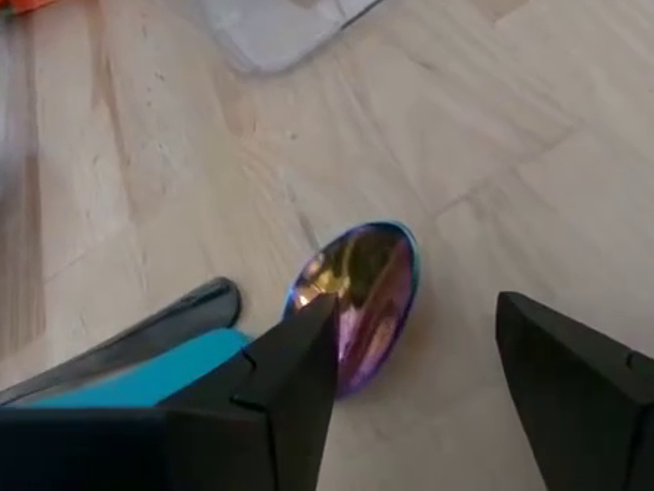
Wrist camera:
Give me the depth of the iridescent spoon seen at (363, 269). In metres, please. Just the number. 0.111
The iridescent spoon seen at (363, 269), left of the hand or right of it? left
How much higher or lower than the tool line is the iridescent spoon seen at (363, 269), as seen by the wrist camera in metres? up: 0.008
